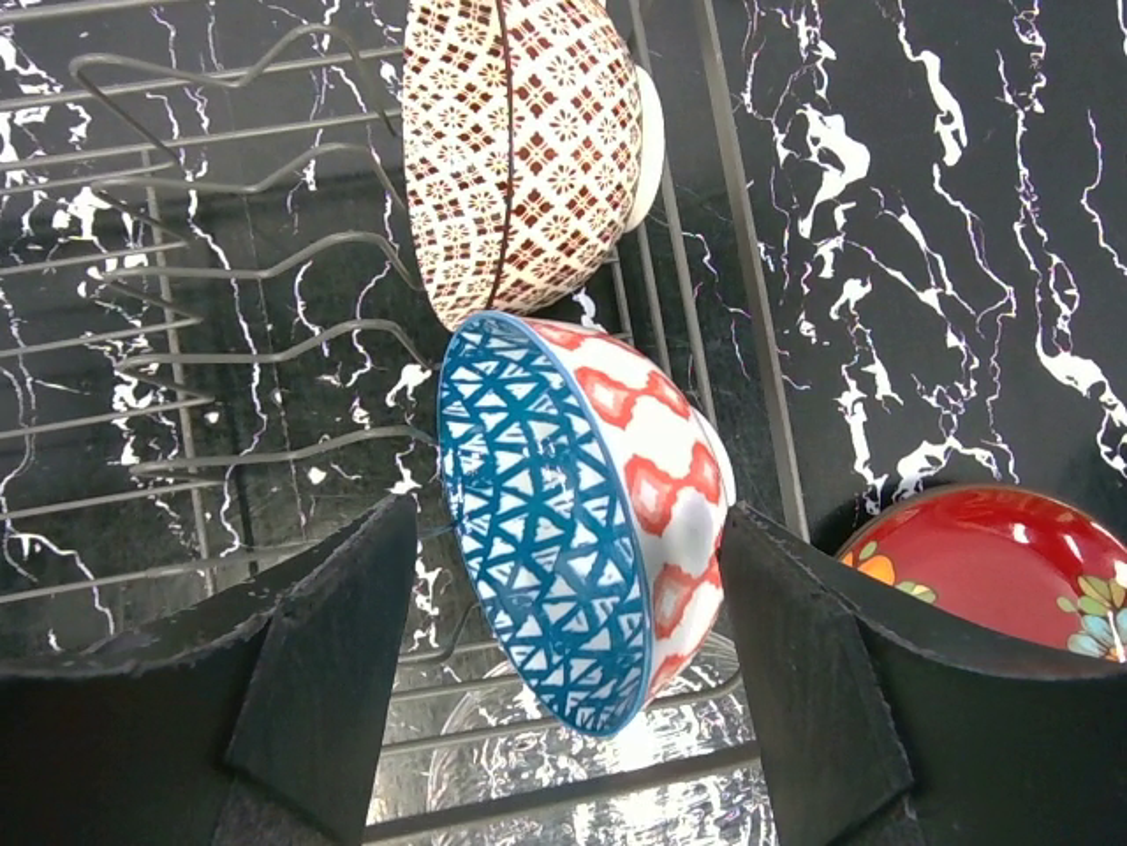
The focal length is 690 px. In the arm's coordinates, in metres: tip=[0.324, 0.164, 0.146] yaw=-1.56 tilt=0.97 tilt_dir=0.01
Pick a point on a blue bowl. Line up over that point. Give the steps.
Blue bowl: at (564, 529)
Going straight down, the gripper lands at: (564, 513)
Offset right in the image ~ 0.000 m
Offset up in the image ~ -0.006 m
Image right, in the arm's axes = (cos(yaw), sin(yaw)) = (cos(-1.56), sin(-1.56)) = (0.011, -1.000)
Image up, in the arm's axes = (-sin(yaw), cos(yaw)) = (1.000, 0.011)
Move = offset right * image right + offset up * image up = 0.000 * (0.011, -1.000) + (-0.006) * (1.000, 0.011) = (-0.006, 0.000) m
Target = tip + move = (0.324, 0.164) + (-0.006, 0.000) = (0.318, 0.164) m
Length of the move = sqrt((-0.006)**2 + 0.000**2) = 0.006 m
Lined up before the move (within 0.02 m)? 0.006 < 0.02, so yes
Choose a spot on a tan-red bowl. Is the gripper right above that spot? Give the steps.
Tan-red bowl: at (520, 150)
Going straight down, the gripper lands at: (564, 513)
Offset right in the image ~ -0.009 m
Offset up in the image ~ 0.085 m
Image right, in the arm's axes = (cos(yaw), sin(yaw)) = (cos(-1.56), sin(-1.56)) = (0.011, -1.000)
Image up, in the arm's axes = (-sin(yaw), cos(yaw)) = (1.000, 0.011)
Move = offset right * image right + offset up * image up = -0.009 * (0.011, -1.000) + 0.085 * (1.000, 0.011) = (0.085, 0.010) m
Target = tip + move = (0.324, 0.164) + (0.085, 0.010) = (0.409, 0.174) m
Length of the move = sqrt(0.085**2 + 0.010**2) = 0.086 m
Lined up (within 0.02 m)? 0.086 >= 0.02, so no
